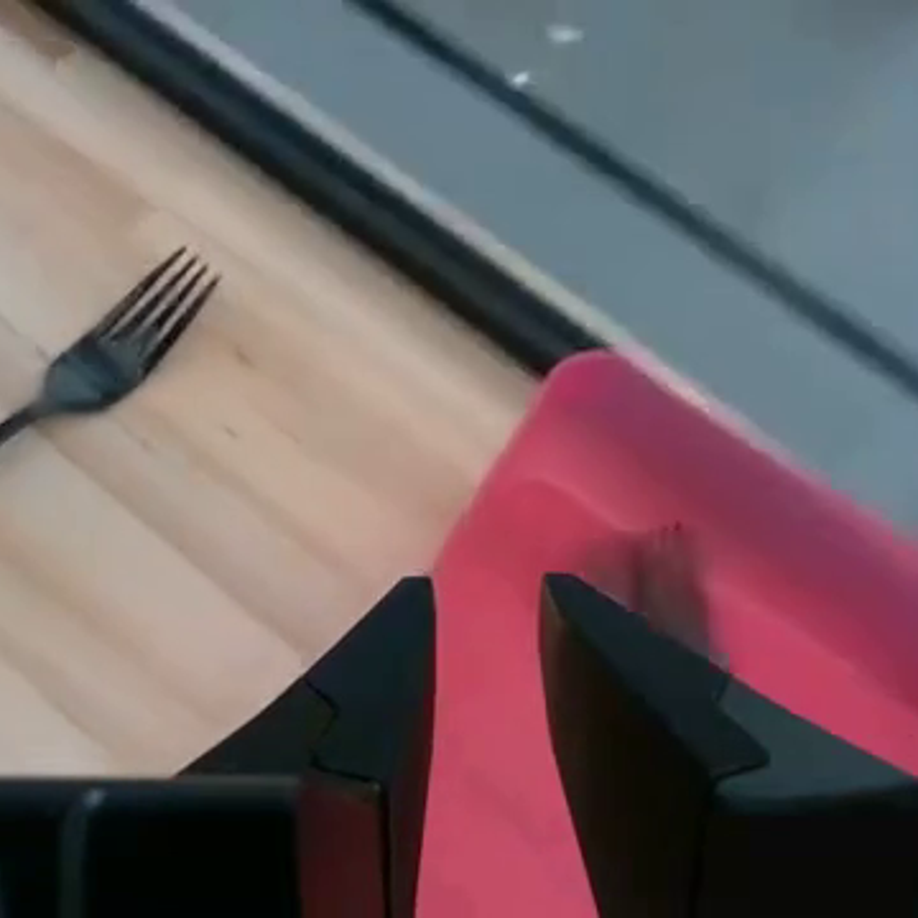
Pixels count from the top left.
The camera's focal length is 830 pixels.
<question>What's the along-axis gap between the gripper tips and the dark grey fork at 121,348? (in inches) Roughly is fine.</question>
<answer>7</answer>
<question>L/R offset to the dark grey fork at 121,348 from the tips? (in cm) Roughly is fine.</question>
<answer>left: 11</answer>
